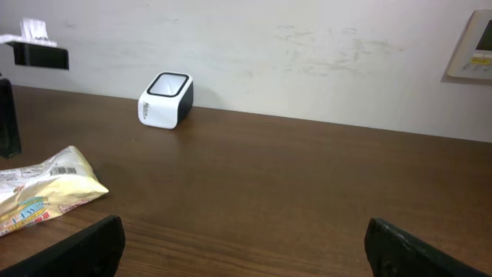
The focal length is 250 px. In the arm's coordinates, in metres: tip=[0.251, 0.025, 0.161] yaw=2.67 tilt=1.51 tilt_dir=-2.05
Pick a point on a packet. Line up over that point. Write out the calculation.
Packet: pixel (46, 188)
Going straight down, the gripper lands: below the image
Offset right in the image ≈ -0.233 m
Offset up in the image ≈ 0.167 m
Image right, in the arm's axes = (cos(yaw), sin(yaw)) = (cos(2.67), sin(2.67)) = (-0.891, 0.454)
Image up, in the arm's axes = (-sin(yaw), cos(yaw)) = (-0.454, -0.891)
Move = offset right × image right + offset up × image up = -0.233 × (-0.891, 0.454) + 0.167 × (-0.454, -0.891) = (0.132, -0.255) m
Goal = tip + move = (0.251, 0.025) + (0.132, -0.255) = (0.383, -0.230) m
Distance to move = √(0.132² + (-0.255)²) = 0.287 m
Lined up before the move (within 0.02 m)? 0.287 ≥ 0.02, so no
